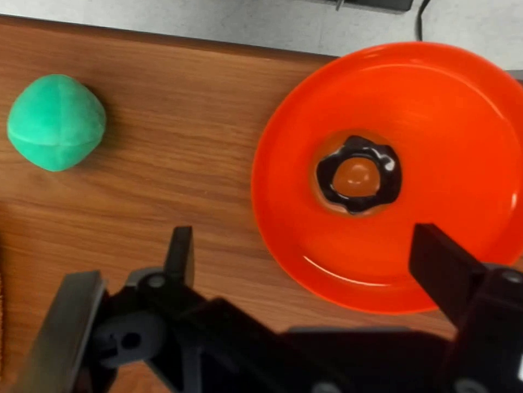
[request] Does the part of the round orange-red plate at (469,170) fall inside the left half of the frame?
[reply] no
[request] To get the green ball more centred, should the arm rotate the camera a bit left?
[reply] yes
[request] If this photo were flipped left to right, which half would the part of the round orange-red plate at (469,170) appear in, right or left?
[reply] left
